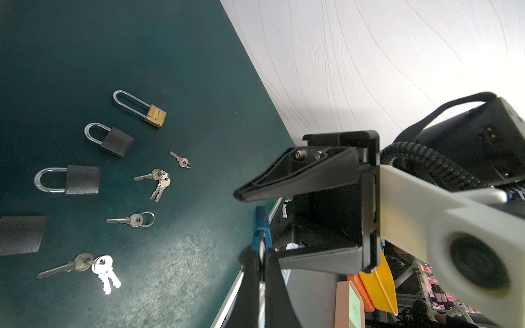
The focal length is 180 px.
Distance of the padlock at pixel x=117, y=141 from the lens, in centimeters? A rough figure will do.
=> 25 centimeters
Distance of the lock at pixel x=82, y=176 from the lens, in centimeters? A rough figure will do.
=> 21 centimeters
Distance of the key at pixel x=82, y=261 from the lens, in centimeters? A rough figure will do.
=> 20 centimeters
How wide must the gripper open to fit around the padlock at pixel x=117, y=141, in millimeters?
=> 29 millimeters
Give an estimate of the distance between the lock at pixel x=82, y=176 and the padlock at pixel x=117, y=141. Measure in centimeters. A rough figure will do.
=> 6 centimeters
